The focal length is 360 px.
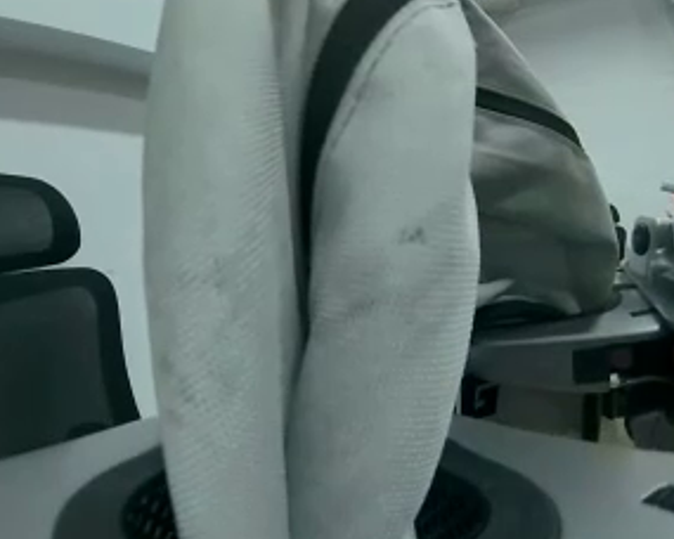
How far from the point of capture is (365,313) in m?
0.067

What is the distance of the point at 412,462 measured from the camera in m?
0.070

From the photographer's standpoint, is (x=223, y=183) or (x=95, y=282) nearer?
(x=223, y=183)

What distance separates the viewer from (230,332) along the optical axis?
0.060 metres

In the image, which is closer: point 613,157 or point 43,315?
point 43,315

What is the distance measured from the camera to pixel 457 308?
2.73 inches

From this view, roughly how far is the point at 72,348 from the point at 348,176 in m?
0.698

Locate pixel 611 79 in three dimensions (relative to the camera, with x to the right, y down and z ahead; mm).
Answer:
(2255, -1440, 2296)

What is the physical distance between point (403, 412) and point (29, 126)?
848mm

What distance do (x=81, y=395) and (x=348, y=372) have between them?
70.6 centimetres

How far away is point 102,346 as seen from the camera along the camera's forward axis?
0.616 m

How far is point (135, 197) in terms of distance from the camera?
0.753 metres

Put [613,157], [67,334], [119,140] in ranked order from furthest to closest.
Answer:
1. [613,157]
2. [119,140]
3. [67,334]

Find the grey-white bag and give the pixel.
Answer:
[313, 310]

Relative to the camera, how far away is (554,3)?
2428 mm

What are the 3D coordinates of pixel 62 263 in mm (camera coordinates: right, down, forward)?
(-500, 1, 543)

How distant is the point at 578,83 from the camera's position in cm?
246.8
